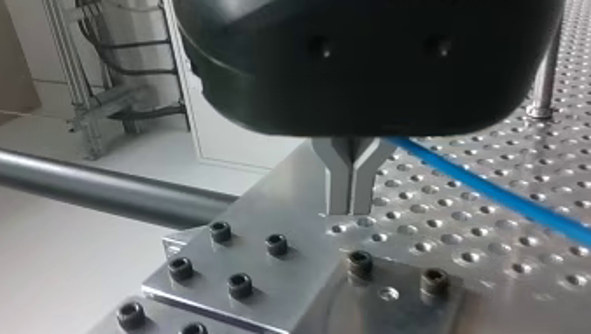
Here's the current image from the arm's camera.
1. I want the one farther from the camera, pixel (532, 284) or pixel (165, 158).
The more distant is pixel (165, 158).
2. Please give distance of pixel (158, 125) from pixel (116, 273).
It comes to 2.9 feet.
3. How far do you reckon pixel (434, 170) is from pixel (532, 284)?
Roughly 0.3 feet.
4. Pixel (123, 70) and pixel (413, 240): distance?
I get 6.4 feet.
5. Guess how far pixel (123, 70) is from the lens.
Estimated at 6.6 feet.
